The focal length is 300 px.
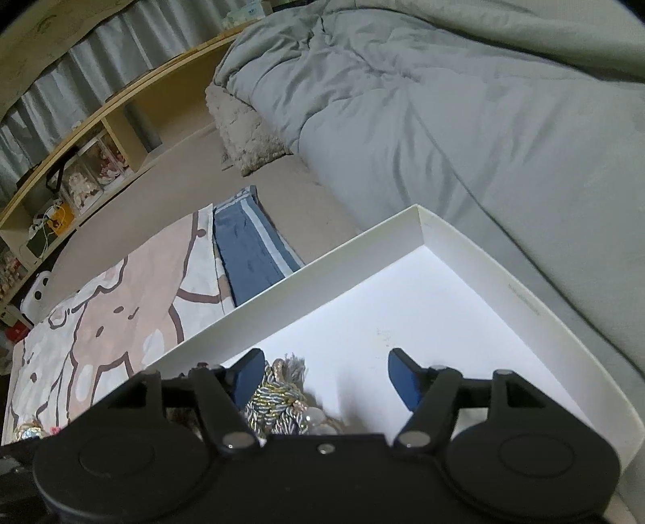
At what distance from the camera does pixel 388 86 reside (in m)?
0.358

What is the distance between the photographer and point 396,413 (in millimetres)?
201

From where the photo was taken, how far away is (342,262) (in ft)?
0.895

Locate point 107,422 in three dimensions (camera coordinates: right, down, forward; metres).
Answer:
(-0.053, 0.034, 0.050)

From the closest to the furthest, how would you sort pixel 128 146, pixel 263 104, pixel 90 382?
pixel 90 382 → pixel 263 104 → pixel 128 146

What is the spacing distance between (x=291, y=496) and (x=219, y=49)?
1336mm

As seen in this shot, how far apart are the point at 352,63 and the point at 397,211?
0.329m

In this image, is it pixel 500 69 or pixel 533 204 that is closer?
pixel 533 204

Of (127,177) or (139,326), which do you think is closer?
(139,326)

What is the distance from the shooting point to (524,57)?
0.277 metres

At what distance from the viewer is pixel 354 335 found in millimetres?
257

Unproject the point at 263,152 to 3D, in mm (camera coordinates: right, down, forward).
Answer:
(-144, -276, 600)

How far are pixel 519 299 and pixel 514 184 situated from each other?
0.084 m

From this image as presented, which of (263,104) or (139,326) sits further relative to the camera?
(263,104)

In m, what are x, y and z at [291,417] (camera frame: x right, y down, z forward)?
(-0.026, 0.096, 0.191)

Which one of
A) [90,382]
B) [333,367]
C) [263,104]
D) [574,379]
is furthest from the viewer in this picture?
[263,104]

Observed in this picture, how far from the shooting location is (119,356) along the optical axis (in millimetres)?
341

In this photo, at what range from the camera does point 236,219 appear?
1.462ft

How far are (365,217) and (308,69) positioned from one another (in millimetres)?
341

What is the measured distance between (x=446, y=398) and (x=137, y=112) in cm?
136.8

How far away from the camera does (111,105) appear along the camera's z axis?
2.136 feet

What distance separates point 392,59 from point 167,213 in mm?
561

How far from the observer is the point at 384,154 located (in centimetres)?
30.2
